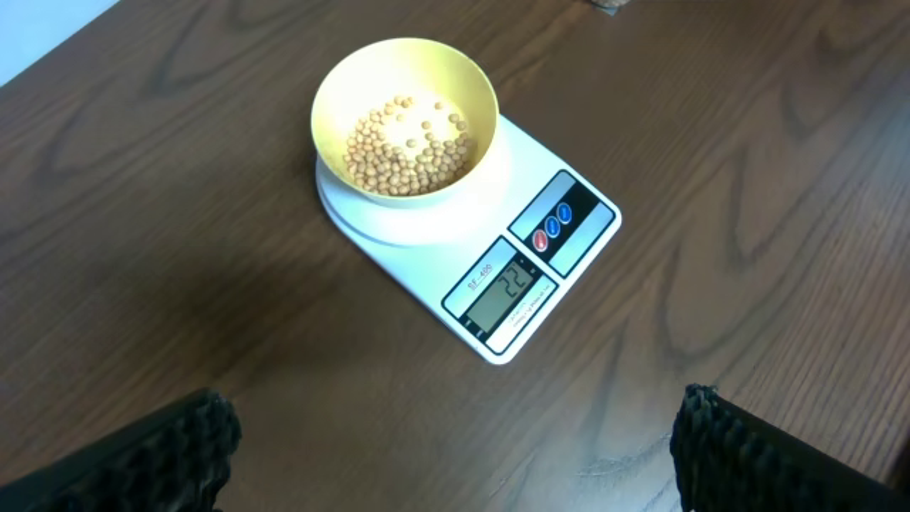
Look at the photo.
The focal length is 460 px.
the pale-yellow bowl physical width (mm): 119
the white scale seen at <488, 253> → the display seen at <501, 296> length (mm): 32
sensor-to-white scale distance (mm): 329
